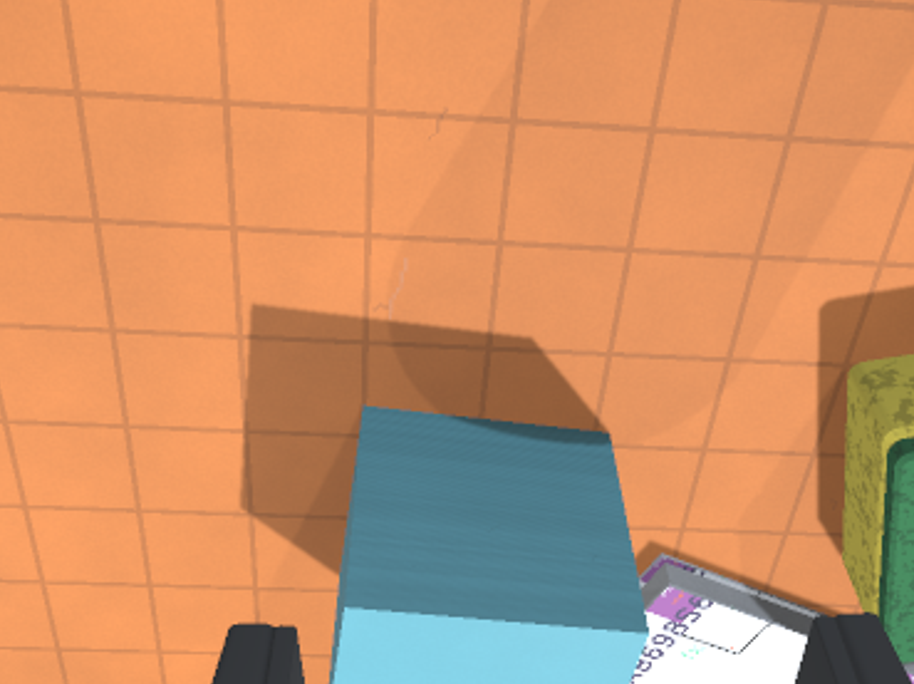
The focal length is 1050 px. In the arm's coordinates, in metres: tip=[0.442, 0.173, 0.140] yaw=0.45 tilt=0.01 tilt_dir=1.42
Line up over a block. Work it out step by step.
Block: at (481, 600)
Where the gripper would land: (504, 189)
Gap right in the picture ≈ -0.006 m
Gap up in the picture ≈ -0.055 m
Picture right, in the arm's axes = (cos(yaw), sin(yaw)) = (cos(0.45), sin(0.45)) = (0.900, 0.435)
Picture up, in the arm's axes = (-sin(yaw), cos(yaw)) = (-0.435, 0.900)
Move = gap right × picture right + gap up × picture up = -0.006 × (0.900, 0.435) + (-0.055) × (-0.435, 0.900) = (0.019, -0.052) m
Target = tip + move = (0.442, 0.173) + (0.019, -0.052) = (0.461, 0.121) m
Distance to move = √(0.019² + (-0.052)²) = 0.055 m
Already lined up (within 0.02 m)? 0.055 ≥ 0.02, so no
